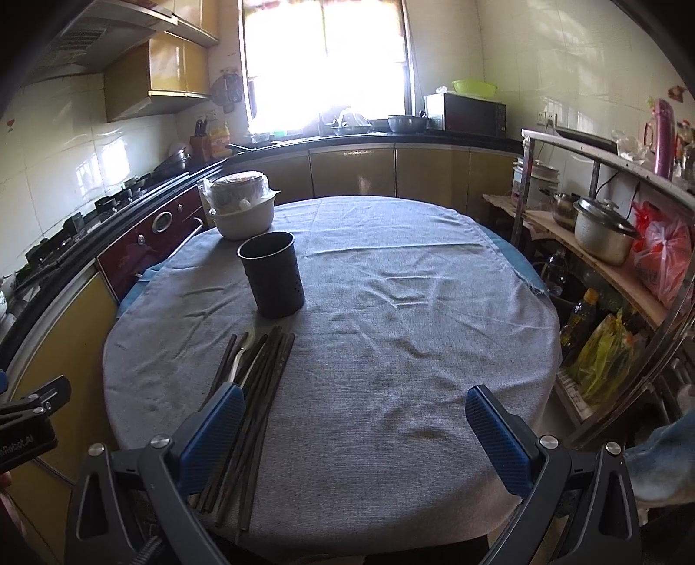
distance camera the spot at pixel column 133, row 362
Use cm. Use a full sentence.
The depth at the spot at pixel column 133, row 362 is 31.6 centimeters.
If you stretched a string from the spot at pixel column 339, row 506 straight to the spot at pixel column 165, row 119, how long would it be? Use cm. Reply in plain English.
Straight-line distance, the spot at pixel column 339, row 506 to the spot at pixel column 165, row 119: 214.4 centimeters.
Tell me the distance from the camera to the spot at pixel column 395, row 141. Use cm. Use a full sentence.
The picture puts the spot at pixel column 395, row 141 at a depth of 113.6 centimeters.
